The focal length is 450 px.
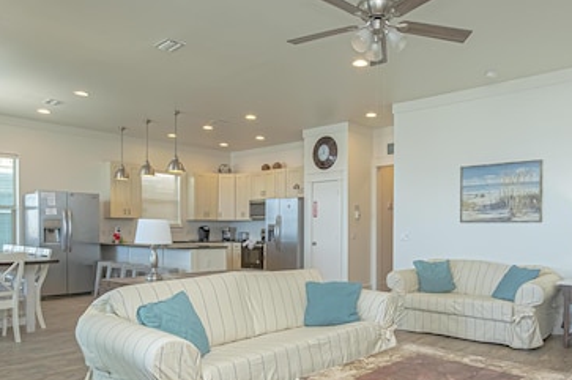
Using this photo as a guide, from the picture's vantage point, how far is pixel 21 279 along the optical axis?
5.29 metres

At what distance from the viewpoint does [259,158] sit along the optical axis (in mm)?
10238

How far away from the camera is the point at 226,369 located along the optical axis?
2443mm

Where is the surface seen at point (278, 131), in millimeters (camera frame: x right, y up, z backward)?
(-99, 1035, -8493)

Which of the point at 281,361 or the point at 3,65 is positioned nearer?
the point at 281,361

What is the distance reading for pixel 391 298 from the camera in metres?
3.46

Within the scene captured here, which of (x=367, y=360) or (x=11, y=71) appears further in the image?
(x=11, y=71)

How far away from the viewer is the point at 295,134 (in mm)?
8721

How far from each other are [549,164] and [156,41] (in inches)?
173

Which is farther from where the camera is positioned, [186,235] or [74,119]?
[186,235]

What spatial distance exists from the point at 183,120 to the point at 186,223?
9.19 ft

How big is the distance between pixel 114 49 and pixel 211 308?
2.99 m

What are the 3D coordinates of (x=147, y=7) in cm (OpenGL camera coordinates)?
(-106, 142, -388)

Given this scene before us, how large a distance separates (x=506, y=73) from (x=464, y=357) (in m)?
3.75

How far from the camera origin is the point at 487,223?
5450mm

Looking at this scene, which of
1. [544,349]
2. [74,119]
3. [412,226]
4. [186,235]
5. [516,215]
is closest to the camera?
[544,349]

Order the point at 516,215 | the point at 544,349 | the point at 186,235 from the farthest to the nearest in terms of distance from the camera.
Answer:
the point at 186,235 > the point at 516,215 > the point at 544,349

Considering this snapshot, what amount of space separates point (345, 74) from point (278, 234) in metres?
3.93

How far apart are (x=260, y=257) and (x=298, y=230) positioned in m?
1.16

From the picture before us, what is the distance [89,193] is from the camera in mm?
8650

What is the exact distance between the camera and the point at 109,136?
907 cm

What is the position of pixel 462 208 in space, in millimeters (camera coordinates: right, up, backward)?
(2324, -253, -5686)

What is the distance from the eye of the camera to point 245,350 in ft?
8.97
